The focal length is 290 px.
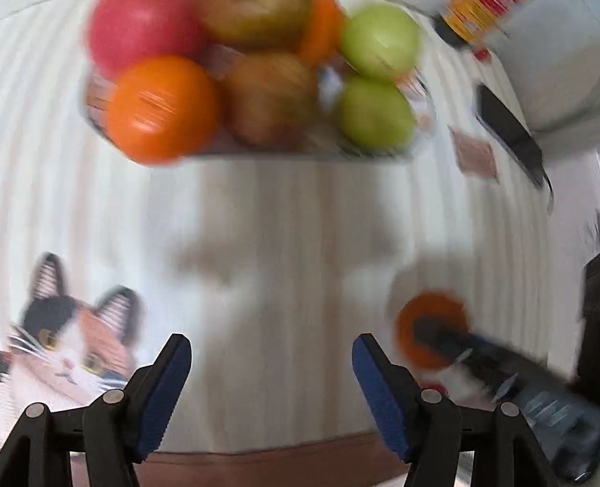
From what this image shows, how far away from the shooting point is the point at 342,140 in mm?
211

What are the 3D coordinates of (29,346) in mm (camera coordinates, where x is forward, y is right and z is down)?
(137, -202, 76)

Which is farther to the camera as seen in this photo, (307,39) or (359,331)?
(359,331)

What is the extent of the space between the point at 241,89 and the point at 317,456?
261 mm

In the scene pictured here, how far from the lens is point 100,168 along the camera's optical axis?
0.167 meters

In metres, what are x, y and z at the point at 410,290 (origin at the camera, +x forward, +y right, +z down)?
(0.222, 0.090, 0.037)

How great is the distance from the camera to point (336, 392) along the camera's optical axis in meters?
0.198

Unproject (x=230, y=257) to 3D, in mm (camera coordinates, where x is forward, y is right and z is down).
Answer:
(187, -45, 9)

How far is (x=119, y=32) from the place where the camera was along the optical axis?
0.101 m

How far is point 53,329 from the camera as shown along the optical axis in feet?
0.478

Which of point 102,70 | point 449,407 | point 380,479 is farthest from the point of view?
point 380,479

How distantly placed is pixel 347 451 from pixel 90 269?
247 millimetres

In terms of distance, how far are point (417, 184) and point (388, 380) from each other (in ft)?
0.634

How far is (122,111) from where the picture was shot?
0.349 ft

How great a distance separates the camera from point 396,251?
221 mm

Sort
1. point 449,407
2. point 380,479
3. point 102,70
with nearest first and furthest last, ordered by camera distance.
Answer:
point 449,407 < point 102,70 < point 380,479

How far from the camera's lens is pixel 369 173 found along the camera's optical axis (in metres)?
0.221

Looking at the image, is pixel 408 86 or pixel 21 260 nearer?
pixel 21 260

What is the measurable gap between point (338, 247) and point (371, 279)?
0.036 metres

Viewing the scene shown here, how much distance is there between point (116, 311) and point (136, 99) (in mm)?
135

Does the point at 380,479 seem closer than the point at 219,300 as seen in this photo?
No

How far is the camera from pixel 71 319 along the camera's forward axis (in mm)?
151

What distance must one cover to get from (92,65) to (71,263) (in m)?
0.173
